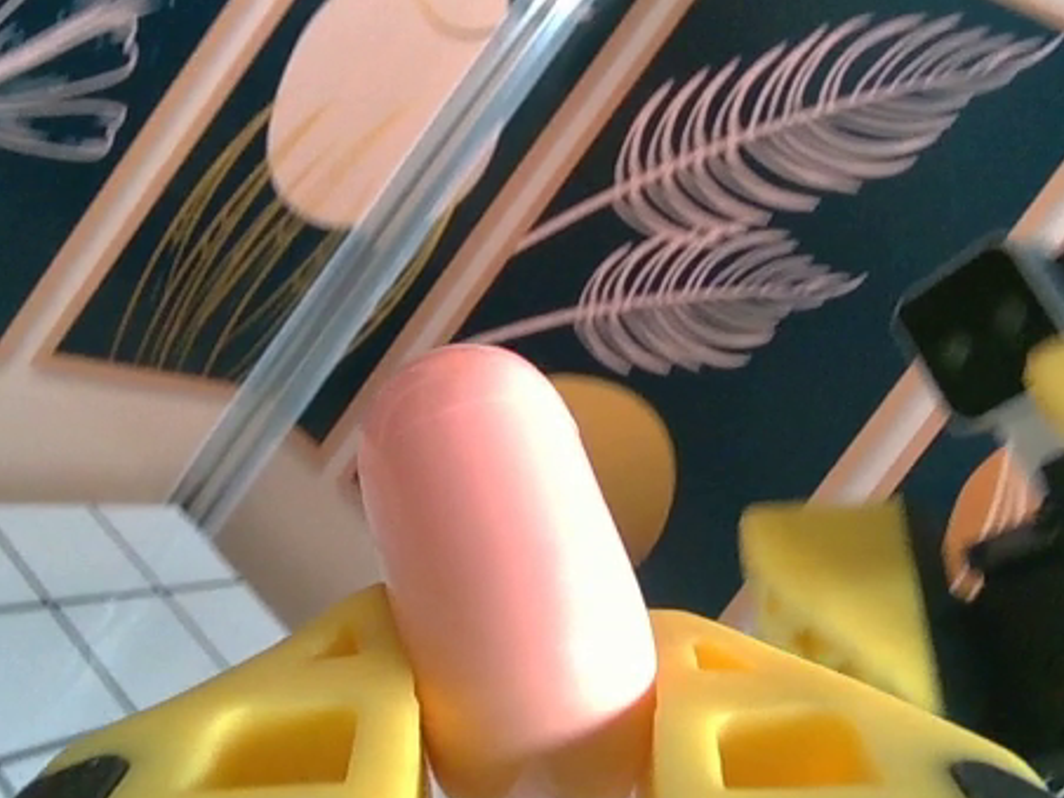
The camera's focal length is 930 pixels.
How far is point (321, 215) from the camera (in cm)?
76.4
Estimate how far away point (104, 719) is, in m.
0.529
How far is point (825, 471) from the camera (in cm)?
68.1
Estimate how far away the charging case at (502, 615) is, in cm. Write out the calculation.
Real size ≈ 1.9 cm
Endpoints: (404, 641), (637, 581)
Apparent size = sqrt((637 - 404)^2 + (641 - 581)^2) = 241 px
Depth = focal length * real size / apparent size = 930 * 1.9 / 241 = 7.3 cm
